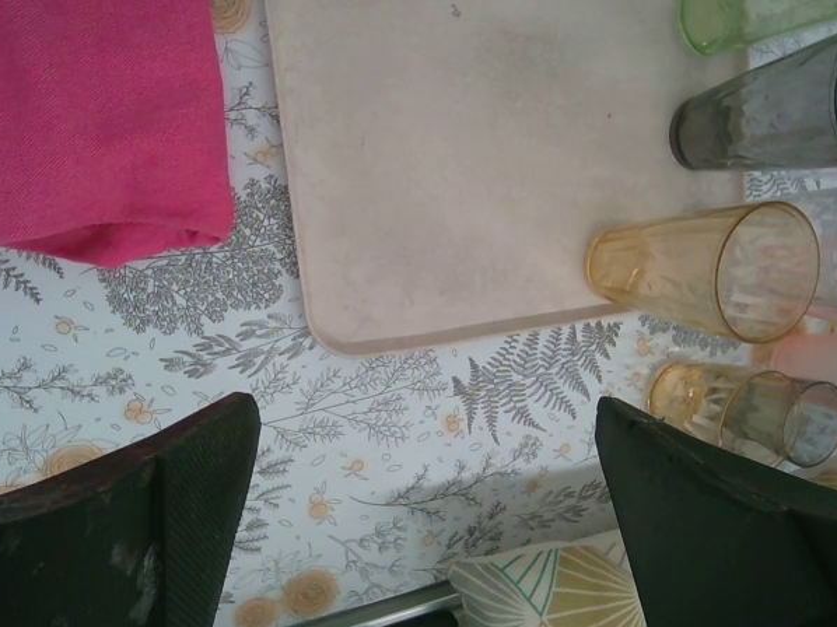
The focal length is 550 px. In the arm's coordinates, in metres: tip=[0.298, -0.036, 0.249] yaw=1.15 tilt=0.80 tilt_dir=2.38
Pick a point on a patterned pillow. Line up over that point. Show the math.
Patterned pillow: pixel (552, 608)
Where the gripper would land: (314, 322)
Gap right in the picture ≈ 0.141 m
Gap up in the picture ≈ -0.187 m
Picture right, in the arm's axes = (cos(yaw), sin(yaw)) = (cos(1.15), sin(1.15)) = (0.408, 0.913)
Picture up, in the arm's axes = (-sin(yaw), cos(yaw)) = (-0.913, 0.408)
Move = gap right × picture right + gap up × picture up = 0.141 × (0.408, 0.913) + (-0.187) × (-0.913, 0.408) = (0.228, 0.052) m
Goal = tip + move = (0.298, -0.036) + (0.228, 0.052) = (0.526, 0.016) m
Length of the move = √(0.228² + 0.052²) = 0.234 m
Lined up already (within 0.02 m)? 0.234 ≥ 0.02, so no
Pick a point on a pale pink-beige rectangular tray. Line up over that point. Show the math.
Pale pink-beige rectangular tray: pixel (468, 136)
Where the gripper would land: (314, 322)
Gap right in the picture ≈ 0.111 m
Gap up in the picture ≈ 0.129 m
Picture right, in the arm's axes = (cos(yaw), sin(yaw)) = (cos(1.15), sin(1.15)) = (0.408, 0.913)
Picture up, in the arm's axes = (-sin(yaw), cos(yaw)) = (-0.913, 0.408)
Move = gap right × picture right + gap up × picture up = 0.111 × (0.408, 0.913) + 0.129 × (-0.913, 0.408) = (-0.072, 0.154) m
Goal = tip + move = (0.298, -0.036) + (-0.072, 0.154) = (0.226, 0.118) m
Length of the move = √((-0.072)² + 0.154²) = 0.170 m
Lined up already (within 0.02 m)? 0.170 ≥ 0.02, so no
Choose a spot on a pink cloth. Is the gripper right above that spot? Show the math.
Pink cloth: pixel (104, 133)
Where the gripper would land: (314, 322)
Gap right in the picture ≈ -0.111 m
Gap up in the picture ≈ 0.106 m
Picture right, in the arm's axes = (cos(yaw), sin(yaw)) = (cos(1.15), sin(1.15)) = (0.408, 0.913)
Picture up, in the arm's axes = (-sin(yaw), cos(yaw)) = (-0.913, 0.408)
Move = gap right × picture right + gap up × picture up = -0.111 × (0.408, 0.913) + 0.106 × (-0.913, 0.408) = (-0.142, -0.058) m
Goal = tip + move = (0.298, -0.036) + (-0.142, -0.058) = (0.156, -0.094) m
Length of the move = √((-0.142)² + (-0.058)²) = 0.153 m
Lined up (within 0.02 m)? 0.153 ≥ 0.02, so no
